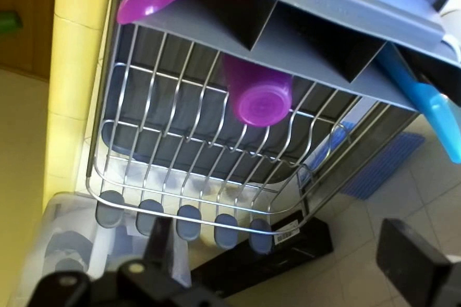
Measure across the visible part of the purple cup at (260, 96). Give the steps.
Physical span: about 6.6 cm
Edges: (227, 86), (291, 107)
Span in pixels = sqrt((291 - 227)^2 + (107 - 86)^2) = 67 px
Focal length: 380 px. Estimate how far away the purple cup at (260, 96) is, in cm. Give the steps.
Depth = focal length * physical span / span in pixels = 380 * 6.6 / 67 = 37.4 cm
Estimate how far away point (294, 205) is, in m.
0.597
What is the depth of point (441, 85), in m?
0.349
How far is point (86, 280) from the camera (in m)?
0.108
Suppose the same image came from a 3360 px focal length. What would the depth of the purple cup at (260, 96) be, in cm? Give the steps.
Depth = focal length * physical span / span in pixels = 3360 * 6.6 / 67 = 331.0 cm
